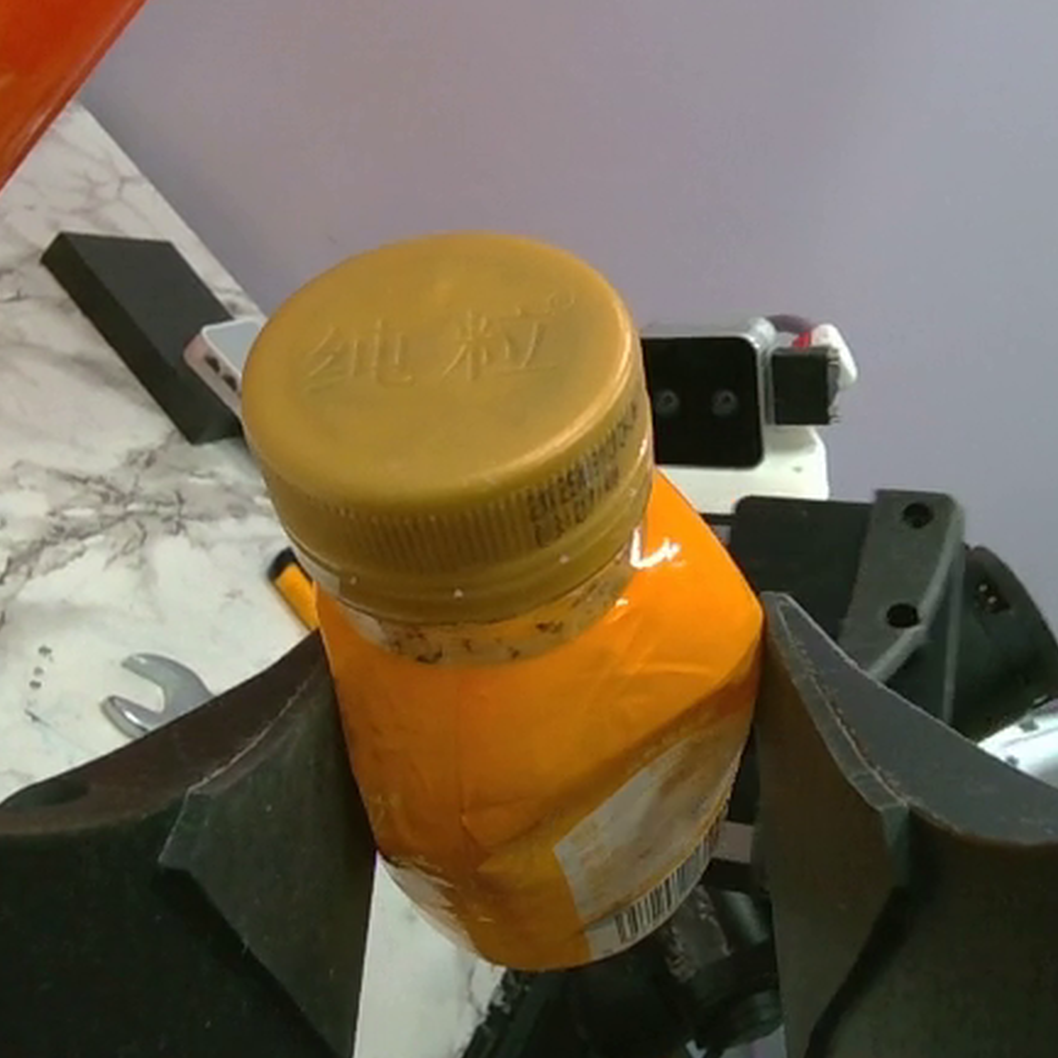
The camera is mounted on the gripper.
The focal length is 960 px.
**Let's figure out how wide the small orange bottle @ (541, 629) is.**
4.9 centimetres

**For the wrench @ (182, 685) and the small orange bottle @ (541, 629), whose distance to the camera is larger?**
The wrench

